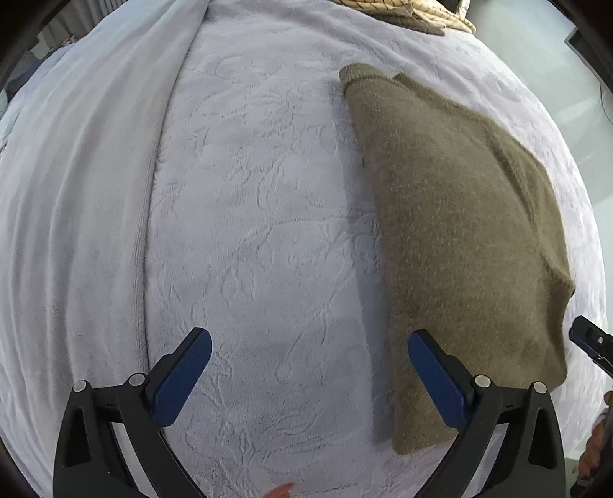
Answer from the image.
Q1. Along the viewing direction, how far away is the spot at x=365, y=339?
A1. I'd estimate 12.1 centimeters.

Q2. Give me the range from the camera to the spot at x=453, y=223.
A2. That's 11.3 centimeters.

Q3. So which is further, the spot at x=213, y=318 or the spot at x=371, y=197?
A3. The spot at x=371, y=197 is further away.

Q4. Tell me the distance between the camera and the spot at x=330, y=137.
A4. It's 14.2 centimeters away.

Q5. Please verify whether the lens is less than 20 centimeters from the spot at x=411, y=264. Return a boolean.
A5. true

Q6. how far between the spot at x=365, y=339 and the spot at x=371, y=197
A6. approx 8.3 centimeters

Q7. I'd like the distance from the camera to the spot at x=307, y=326.
A7. Maybe 12.0 centimeters.

